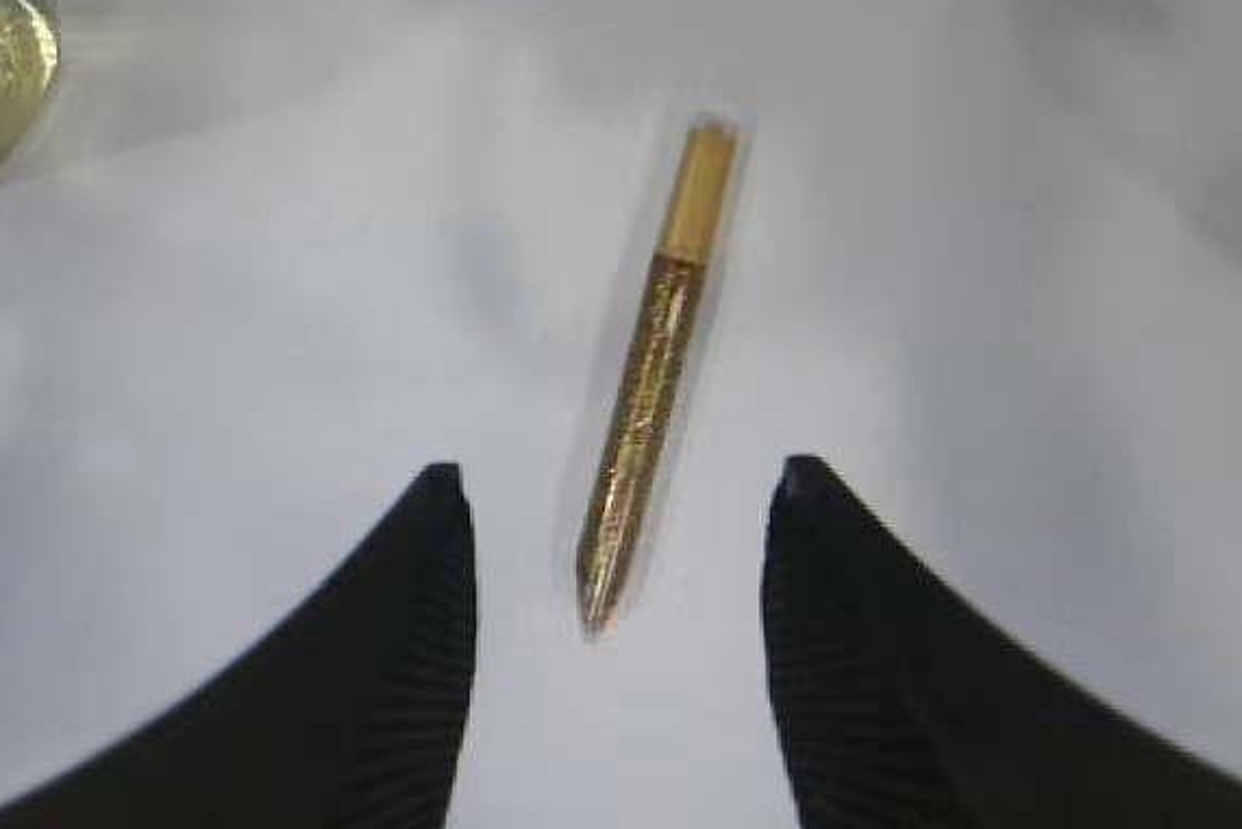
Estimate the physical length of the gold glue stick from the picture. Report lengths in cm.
About 12.9 cm.

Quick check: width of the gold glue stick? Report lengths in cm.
About 1.4 cm.

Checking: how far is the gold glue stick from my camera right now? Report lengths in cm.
About 26.2 cm.

